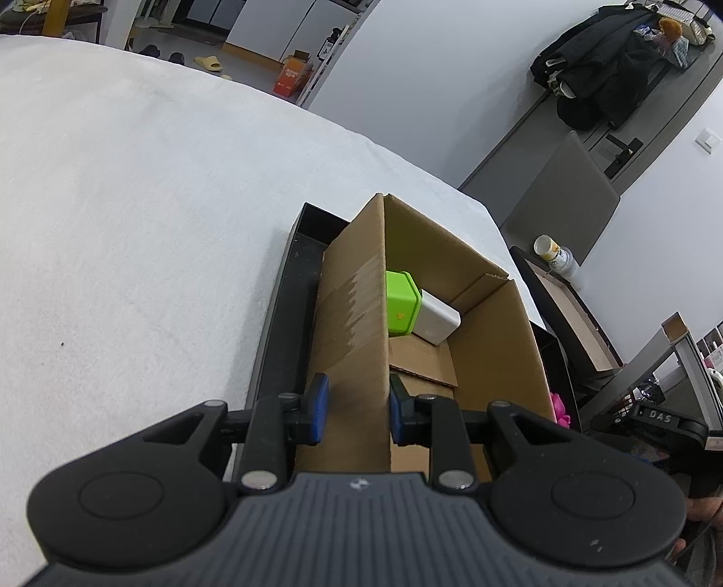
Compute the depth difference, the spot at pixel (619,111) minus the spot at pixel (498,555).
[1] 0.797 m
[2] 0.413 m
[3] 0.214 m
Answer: [1]
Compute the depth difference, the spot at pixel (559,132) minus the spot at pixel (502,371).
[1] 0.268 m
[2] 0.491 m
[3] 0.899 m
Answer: [3]
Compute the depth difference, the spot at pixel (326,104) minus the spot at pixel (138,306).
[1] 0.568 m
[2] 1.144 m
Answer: [2]
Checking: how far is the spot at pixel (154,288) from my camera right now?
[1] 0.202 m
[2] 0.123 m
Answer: [1]
